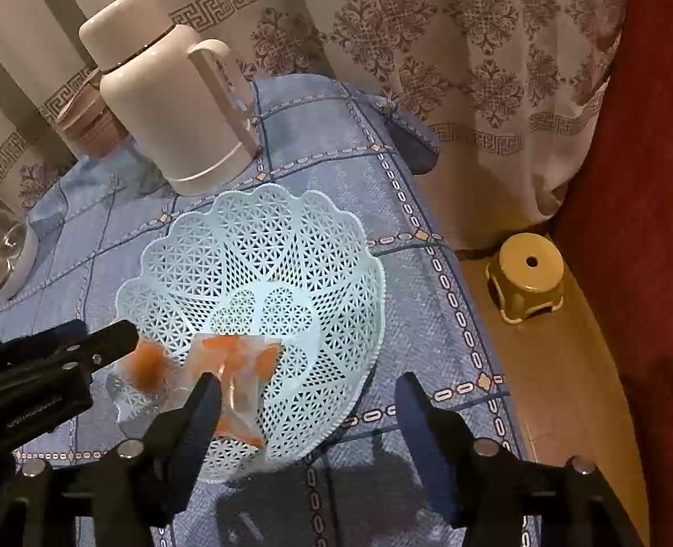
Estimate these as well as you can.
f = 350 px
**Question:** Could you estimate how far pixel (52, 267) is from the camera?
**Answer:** It's 16 inches away.

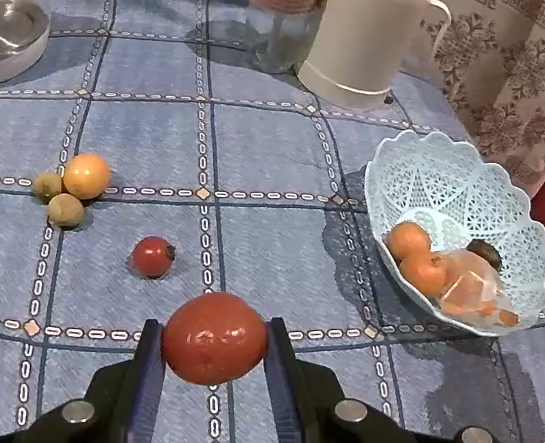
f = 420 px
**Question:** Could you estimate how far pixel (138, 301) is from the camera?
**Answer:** It's 11 inches away.

